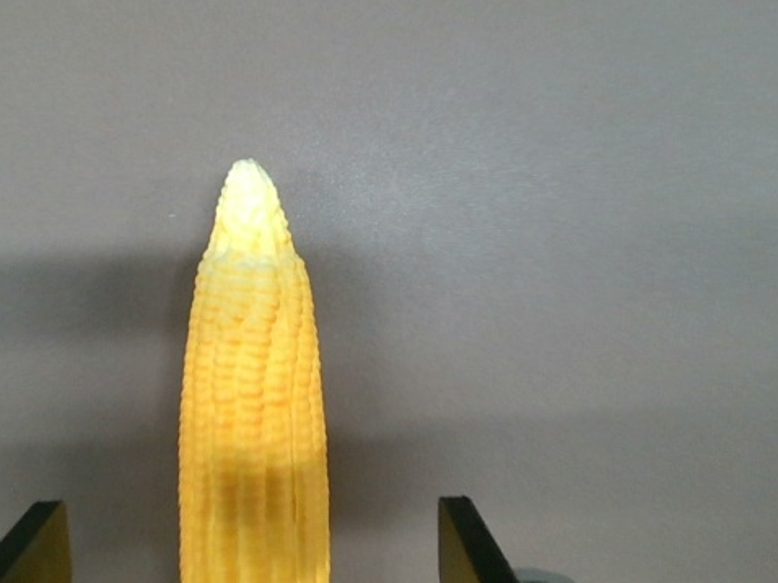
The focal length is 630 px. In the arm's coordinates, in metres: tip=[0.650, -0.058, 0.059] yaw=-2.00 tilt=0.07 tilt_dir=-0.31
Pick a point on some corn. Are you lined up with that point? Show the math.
Corn: at (254, 477)
Spot straight below the gripper: (259, 485)
Error right in the picture: about -0.001 m
Error up in the picture: about 0.002 m
Picture right, in the arm's axes = (cos(yaw), sin(yaw)) = (cos(-2.00), sin(-2.00)) = (-0.416, -0.909)
Picture up, in the arm's axes = (-sin(yaw), cos(yaw)) = (0.909, -0.416)
Move = error right * picture right + error up * picture up = -0.001 * (-0.416, -0.909) + 0.002 * (0.909, -0.416) = (0.002, 0.000) m
Goal = tip + move = (0.650, -0.058) + (0.002, 0.000) = (0.652, -0.058) m
Distance to move = sqrt(0.002^2 + 0.000^2) = 0.002 m
Lined up (within 0.02 m)? 0.002 < 0.02, so yes
